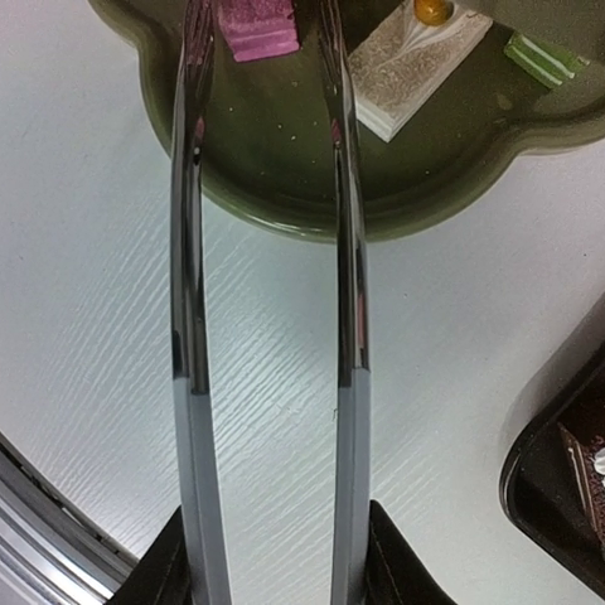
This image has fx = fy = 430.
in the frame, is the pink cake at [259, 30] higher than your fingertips Yes.
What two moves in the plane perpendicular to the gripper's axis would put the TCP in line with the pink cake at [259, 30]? Shift 0.007 metres left and 0.117 metres up.
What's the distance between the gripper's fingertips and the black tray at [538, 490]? approx 0.161 metres
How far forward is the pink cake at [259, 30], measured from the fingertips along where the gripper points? I'd say 0.108 metres.
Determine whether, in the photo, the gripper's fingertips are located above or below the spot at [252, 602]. In the photo, the gripper's fingertips are above the spot at [252, 602].
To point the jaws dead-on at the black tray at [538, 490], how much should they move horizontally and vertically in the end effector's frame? It's 0.130 metres right and 0.076 metres down.
